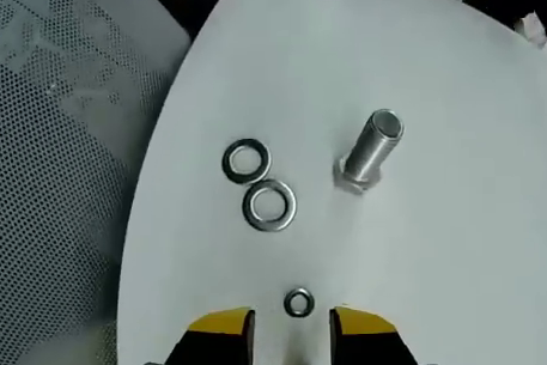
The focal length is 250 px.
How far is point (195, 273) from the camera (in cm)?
16.0
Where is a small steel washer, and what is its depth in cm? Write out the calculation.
Pixel: (248, 143)
Edges: (223, 161), (271, 161)
Size in pixels = 271 - 223 = 48 px
Physical size ≈ 3.5 cm
Depth = focal length · physical size / size in pixels = 250 · 3.5 / 48 = 18.2 cm
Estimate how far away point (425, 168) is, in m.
0.18
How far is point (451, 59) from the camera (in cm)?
22.7
